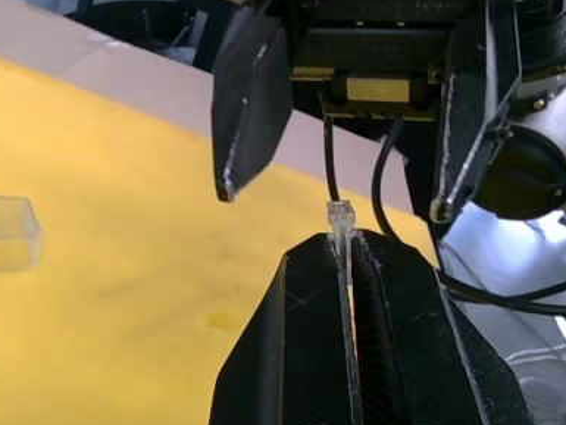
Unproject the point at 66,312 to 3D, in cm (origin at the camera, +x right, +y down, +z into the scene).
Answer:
(-10.7, 4.9, 28.4)

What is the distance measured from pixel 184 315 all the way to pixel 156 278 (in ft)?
0.10

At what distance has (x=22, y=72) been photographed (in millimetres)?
492

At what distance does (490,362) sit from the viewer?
2.62 inches

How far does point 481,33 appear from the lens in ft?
0.49

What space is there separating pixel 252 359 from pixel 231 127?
3.05 inches

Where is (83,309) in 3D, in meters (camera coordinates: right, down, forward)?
(-0.101, 0.049, 0.290)

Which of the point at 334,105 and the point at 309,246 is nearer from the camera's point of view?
the point at 309,246

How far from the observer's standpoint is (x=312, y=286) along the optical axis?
0.253ft

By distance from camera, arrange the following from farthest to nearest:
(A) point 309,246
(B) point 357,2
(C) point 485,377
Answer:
(B) point 357,2 → (A) point 309,246 → (C) point 485,377

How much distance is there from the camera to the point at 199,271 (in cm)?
34.7

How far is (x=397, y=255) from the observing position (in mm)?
85

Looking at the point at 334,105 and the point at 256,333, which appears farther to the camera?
the point at 334,105

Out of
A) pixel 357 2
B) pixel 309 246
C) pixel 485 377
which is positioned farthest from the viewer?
pixel 357 2

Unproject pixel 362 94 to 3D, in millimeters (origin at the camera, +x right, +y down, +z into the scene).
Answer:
(25, -37, 182)

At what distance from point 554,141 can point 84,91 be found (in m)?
0.39

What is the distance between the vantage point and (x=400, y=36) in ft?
0.56

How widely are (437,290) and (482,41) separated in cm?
9.4

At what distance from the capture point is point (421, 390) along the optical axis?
6.1cm

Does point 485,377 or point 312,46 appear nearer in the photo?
point 485,377

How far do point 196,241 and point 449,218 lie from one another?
10.68 inches

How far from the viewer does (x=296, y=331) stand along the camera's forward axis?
0.07 metres

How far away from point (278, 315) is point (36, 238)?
0.925 ft
